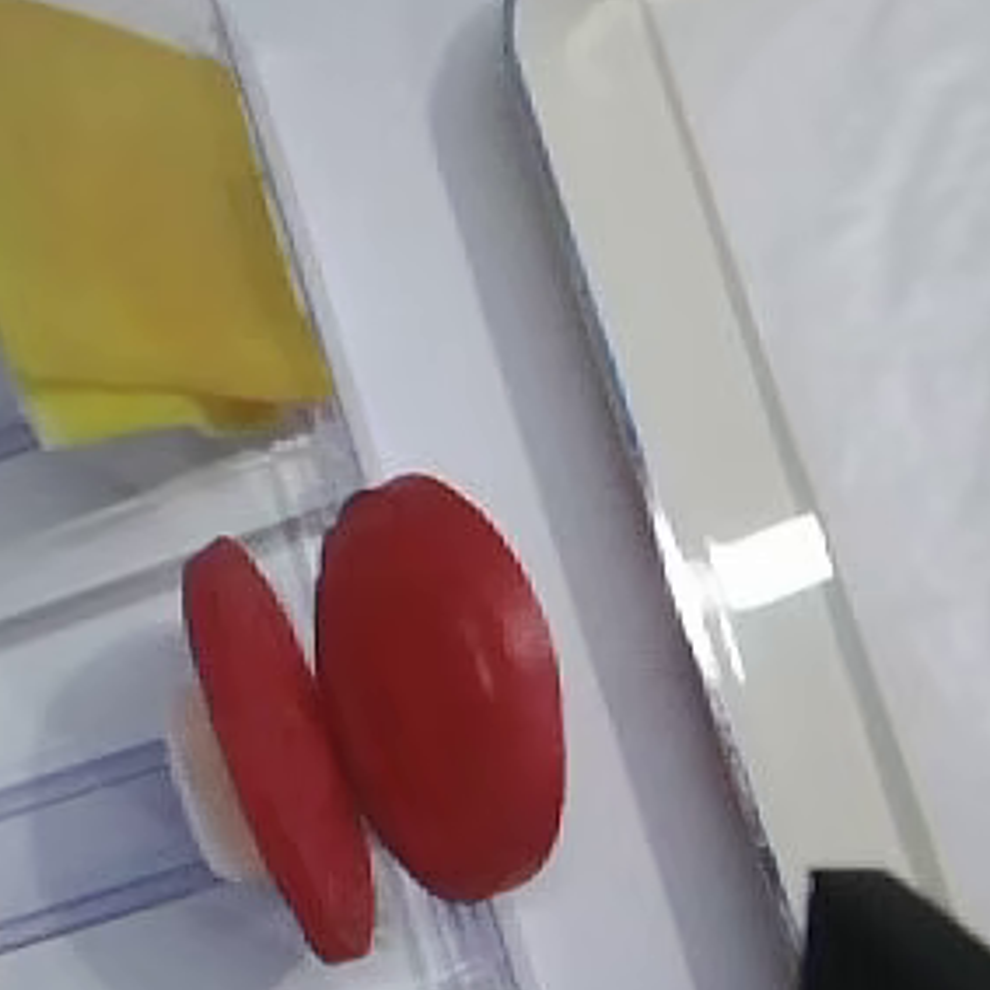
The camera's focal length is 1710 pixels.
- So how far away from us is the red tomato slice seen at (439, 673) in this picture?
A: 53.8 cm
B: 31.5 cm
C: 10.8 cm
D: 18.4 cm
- B
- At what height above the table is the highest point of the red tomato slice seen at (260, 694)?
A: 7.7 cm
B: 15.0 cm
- A
